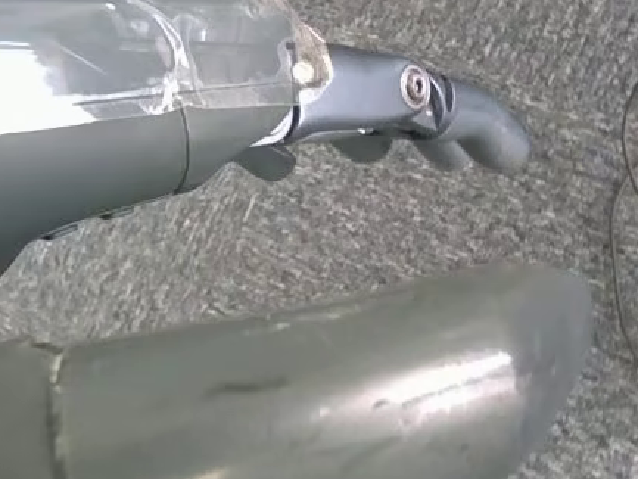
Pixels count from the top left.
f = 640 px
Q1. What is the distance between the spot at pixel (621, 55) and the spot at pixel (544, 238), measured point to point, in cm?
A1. roughly 16.7 centimetres

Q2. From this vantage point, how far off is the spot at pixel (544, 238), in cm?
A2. Around 53.3 centimetres.

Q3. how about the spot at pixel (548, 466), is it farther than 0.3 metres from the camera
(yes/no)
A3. yes

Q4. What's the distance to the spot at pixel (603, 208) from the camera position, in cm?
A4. It's 51.7 centimetres away.

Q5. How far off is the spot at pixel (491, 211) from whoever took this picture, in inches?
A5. 21.7 inches.

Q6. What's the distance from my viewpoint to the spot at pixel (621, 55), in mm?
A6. Depth: 522 millimetres.

